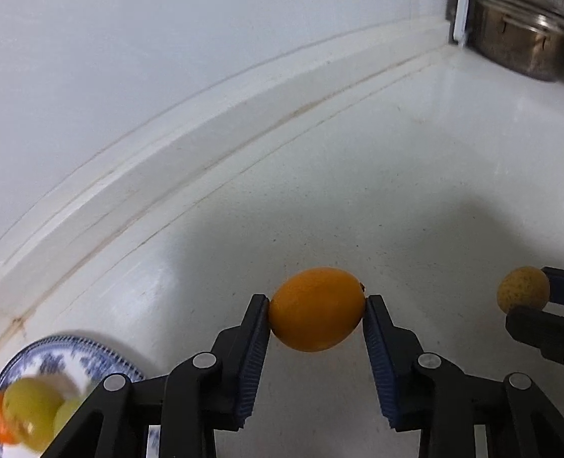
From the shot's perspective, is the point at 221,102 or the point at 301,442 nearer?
the point at 301,442

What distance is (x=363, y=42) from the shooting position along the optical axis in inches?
11.73

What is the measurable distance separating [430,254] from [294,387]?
11.2cm

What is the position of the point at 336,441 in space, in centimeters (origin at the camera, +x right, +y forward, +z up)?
(2.2, 11.9, -10.0)

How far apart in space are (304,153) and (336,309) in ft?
0.58

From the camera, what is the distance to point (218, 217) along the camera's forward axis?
0.728 ft

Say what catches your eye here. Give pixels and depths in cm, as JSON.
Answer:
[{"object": "blue-and-white plate", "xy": [63, 349], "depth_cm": 15.5}, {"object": "orange fruit", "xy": [318, 309], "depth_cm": 10.2}, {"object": "metal pot", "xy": [519, 34], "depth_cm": 28.4}, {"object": "raised ledge", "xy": [219, 135], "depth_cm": 24.8}, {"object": "white counter", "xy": [421, 165], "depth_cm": 22.6}]

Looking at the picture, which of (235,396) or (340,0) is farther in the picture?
(340,0)

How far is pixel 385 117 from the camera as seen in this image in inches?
10.84

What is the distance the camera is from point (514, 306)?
0.328 ft

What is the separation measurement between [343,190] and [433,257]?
81 millimetres

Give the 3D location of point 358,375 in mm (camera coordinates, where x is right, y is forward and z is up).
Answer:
(37, 138, -73)

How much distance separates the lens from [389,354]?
74 mm

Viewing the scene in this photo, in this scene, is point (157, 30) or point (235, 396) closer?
point (235, 396)

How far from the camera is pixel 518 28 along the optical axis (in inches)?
10.97

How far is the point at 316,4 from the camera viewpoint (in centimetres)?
23.9

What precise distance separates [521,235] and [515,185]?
2.15 inches

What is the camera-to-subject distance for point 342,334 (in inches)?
4.08
